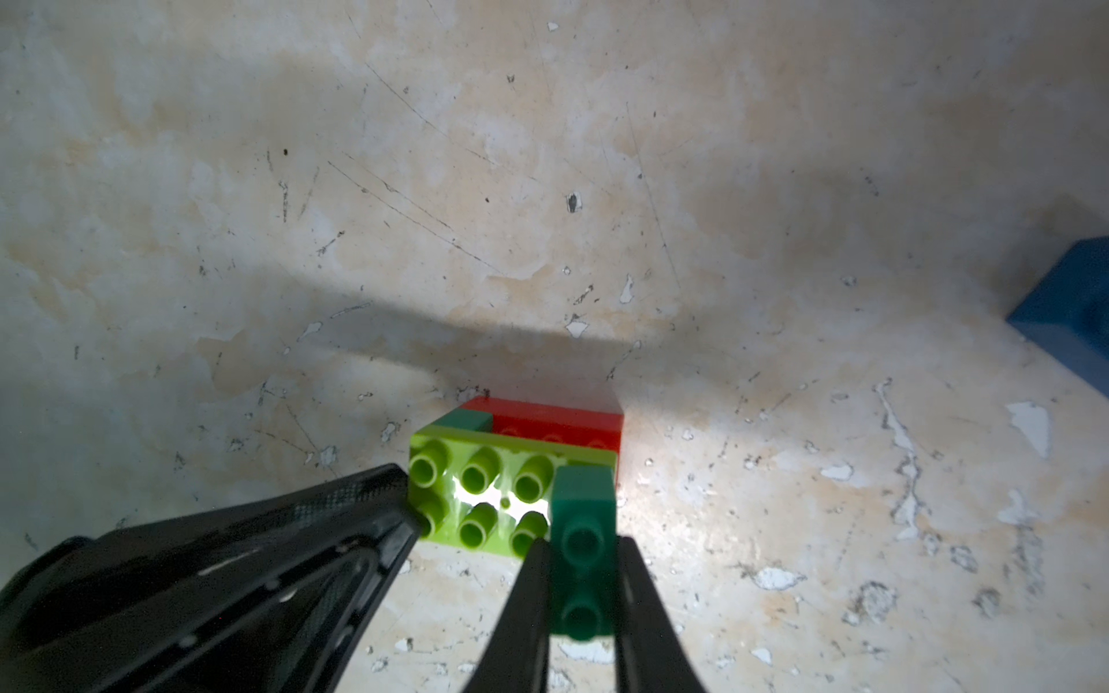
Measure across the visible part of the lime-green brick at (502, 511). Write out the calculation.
Actual size ≈ 3.2 cm
Edges: (496, 553), (515, 438)
Size in pixels = sqrt((515 - 496)^2 + (553 - 438)^2) = 117 px
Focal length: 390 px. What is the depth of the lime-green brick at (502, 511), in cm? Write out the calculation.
Distance from the camera = focal length * actual size / size in pixels = 390 * 3.2 / 117 = 10.7 cm
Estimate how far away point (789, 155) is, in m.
0.14
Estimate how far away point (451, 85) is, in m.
0.15
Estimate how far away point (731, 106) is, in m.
0.14
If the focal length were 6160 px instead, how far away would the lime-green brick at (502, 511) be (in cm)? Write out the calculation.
Distance from the camera = focal length * actual size / size in pixels = 6160 * 3.2 / 117 = 168.5 cm
